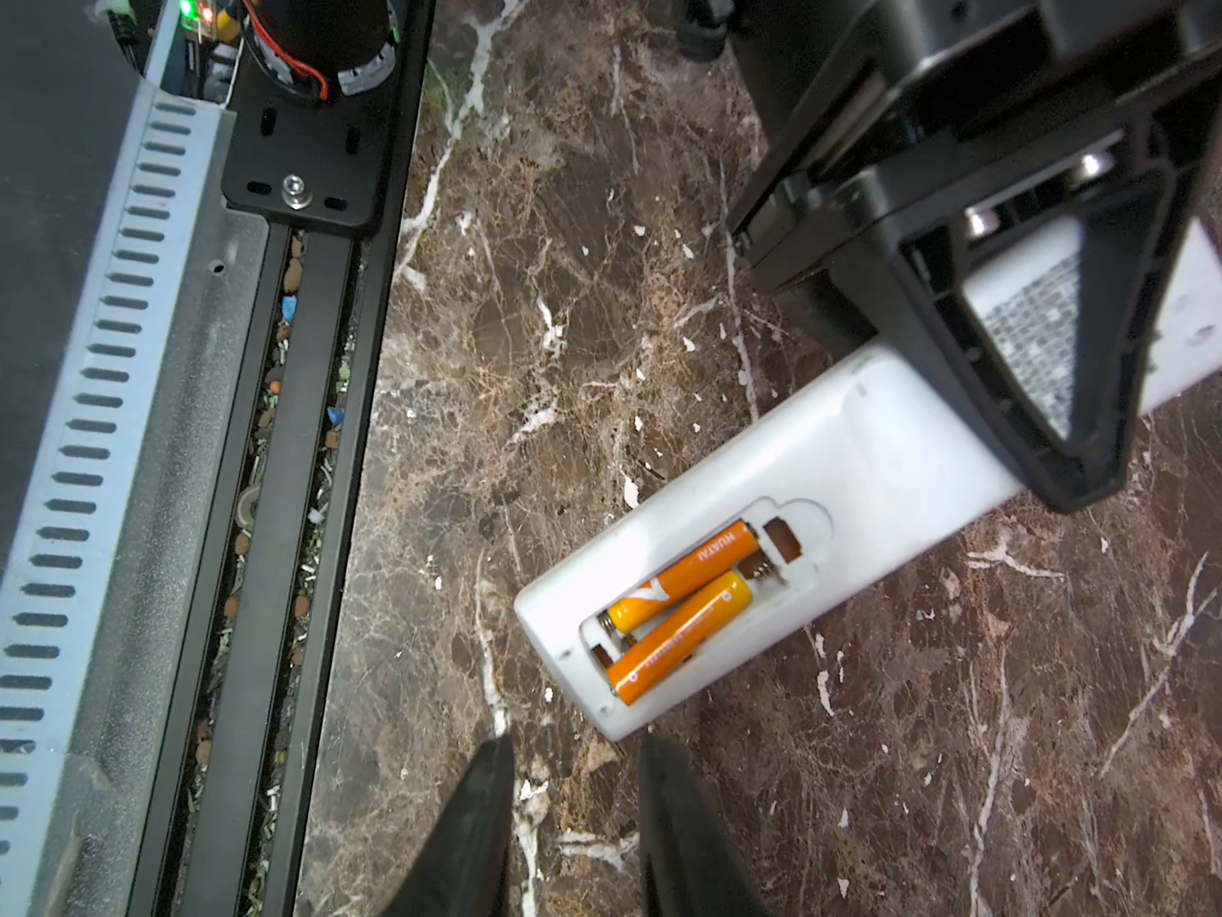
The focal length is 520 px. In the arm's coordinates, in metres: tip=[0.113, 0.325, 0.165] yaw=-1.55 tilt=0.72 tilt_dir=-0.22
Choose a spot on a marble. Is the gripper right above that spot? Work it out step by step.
Marble: pixel (1023, 737)
Going straight down, the gripper lands at: (498, 668)
Gap right in the image ≈ 0.296 m
Gap up in the image ≈ -0.043 m
Image right, in the arm's axes = (cos(yaw), sin(yaw)) = (cos(-1.55), sin(-1.55)) = (0.021, -1.000)
Image up, in the arm's axes = (-sin(yaw), cos(yaw)) = (1.000, 0.021)
Move = gap right × image right + gap up × image up = 0.296 × (0.021, -1.000) + (-0.043) × (1.000, 0.021) = (-0.037, -0.297) m
Target = tip + move = (0.113, 0.325) + (-0.037, -0.297) = (0.076, 0.028) m
Distance to move = √((-0.037)² + (-0.297)²) = 0.299 m
Lined up (within 0.02 m)? 0.299 ≥ 0.02, so no
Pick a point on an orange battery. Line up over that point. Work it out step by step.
Orange battery: pixel (723, 600)
Going straight down, the gripper lands at: (498, 668)
Gap right in the image ≈ 0.046 m
Gap up in the image ≈ 0.028 m
Image right, in the arm's axes = (cos(yaw), sin(yaw)) = (cos(-1.55), sin(-1.55)) = (0.021, -1.000)
Image up, in the arm's axes = (-sin(yaw), cos(yaw)) = (1.000, 0.021)
Move = gap right × image right + gap up × image up = 0.046 × (0.021, -1.000) + 0.028 × (1.000, 0.021) = (0.029, -0.045) m
Target = tip + move = (0.113, 0.325) + (0.029, -0.045) = (0.142, 0.280) m
Distance to move = √(0.029² + (-0.045)²) = 0.054 m
Lined up already (within 0.02 m)? 0.054 ≥ 0.02, so no
